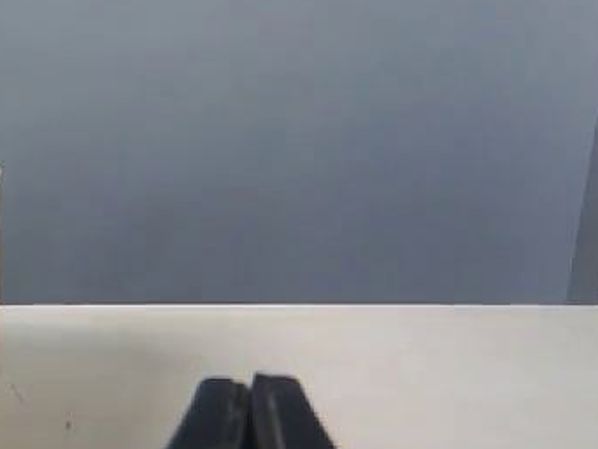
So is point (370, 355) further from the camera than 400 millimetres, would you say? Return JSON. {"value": true}
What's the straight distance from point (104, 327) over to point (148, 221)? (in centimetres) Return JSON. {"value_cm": 31.8}
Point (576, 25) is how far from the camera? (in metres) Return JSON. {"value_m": 0.907}
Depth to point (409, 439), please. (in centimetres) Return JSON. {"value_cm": 52.9}
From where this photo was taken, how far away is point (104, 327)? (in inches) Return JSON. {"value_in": 25.3}
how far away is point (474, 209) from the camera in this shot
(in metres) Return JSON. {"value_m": 0.967}
